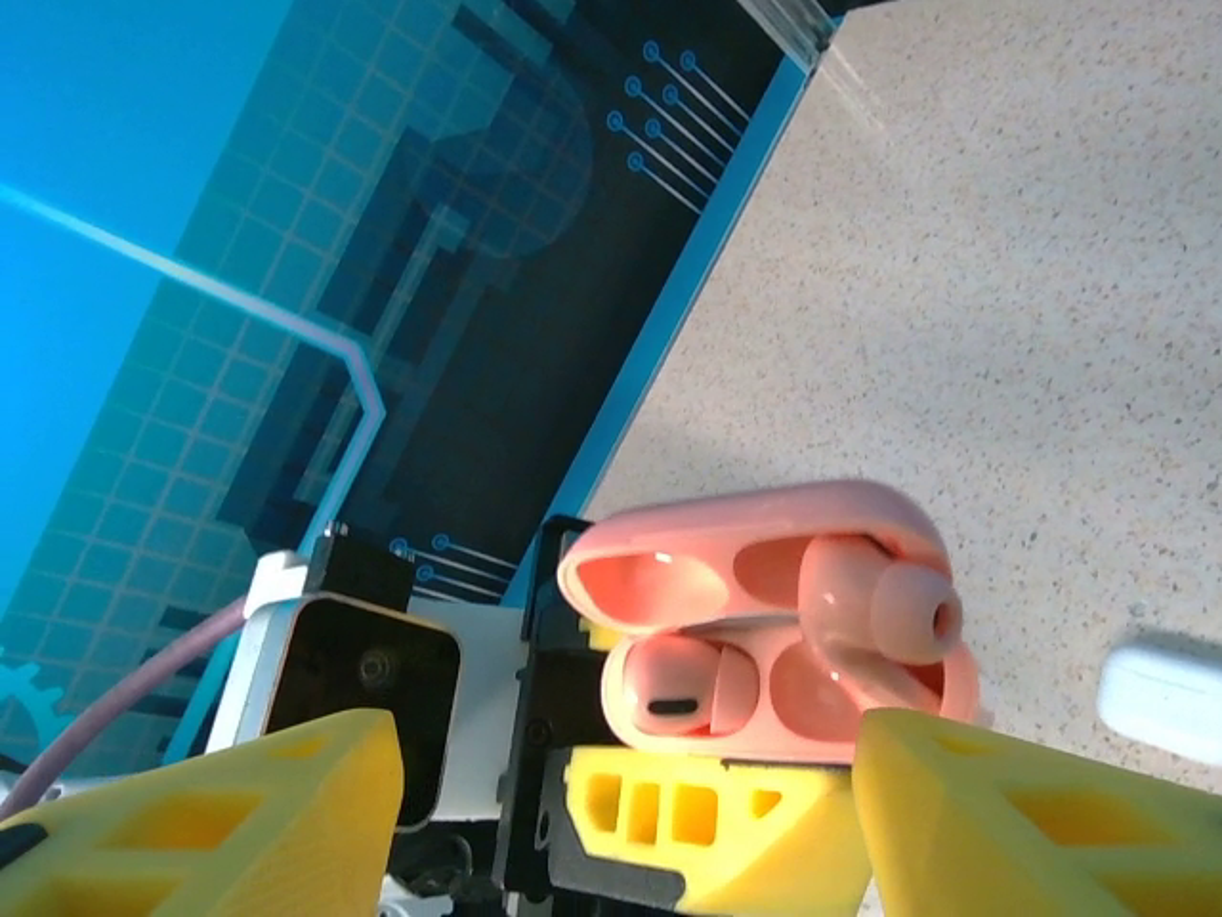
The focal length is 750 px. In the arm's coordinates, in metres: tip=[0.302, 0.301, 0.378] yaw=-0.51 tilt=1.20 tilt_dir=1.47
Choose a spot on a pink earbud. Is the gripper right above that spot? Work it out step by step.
Pink earbud: pixel (690, 686)
Where the gripper would land: (759, 772)
Offset right in the picture ≈ -0.006 m
Offset up in the picture ≈ 0.013 m
Picture right, in the arm's axes = (cos(yaw), sin(yaw)) = (cos(-0.51), sin(-0.51)) = (0.873, -0.488)
Picture up, in the arm's axes = (-sin(yaw), cos(yaw)) = (0.488, 0.873)
Move = offset right × picture right + offset up × picture up = -0.006 × (0.873, -0.488) + 0.013 × (0.488, 0.873) = (0.001, 0.014) m
New position = tip + move = (0.302, 0.301) + (0.001, 0.014) = (0.303, 0.315) m
Length of the move = √(0.001² + 0.014²) = 0.014 m
Lined up (within 0.02 m)? 0.014 < 0.02, so yes
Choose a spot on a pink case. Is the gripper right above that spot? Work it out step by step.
Pink case: pixel (783, 612)
Where the gripper would land: (759, 772)
Offset right in the picture ≈ 0.012 m
Offset up in the picture ≈ 0.019 m
Picture right, in the arm's axes = (cos(yaw), sin(yaw)) = (cos(-0.51), sin(-0.51)) = (0.873, -0.488)
Picture up, in the arm's axes = (-sin(yaw), cos(yaw)) = (0.488, 0.873)
Move = offset right × picture right + offset up × picture up = 0.012 × (0.873, -0.488) + 0.019 × (0.488, 0.873) = (0.020, 0.011) m
New position = tip + move = (0.302, 0.301) + (0.020, 0.011) = (0.322, 0.312) m
Length of the move = √(0.020² + 0.011²) = 0.023 m
Lined up (within 0.02 m)? 0.023 ≥ 0.02, so no
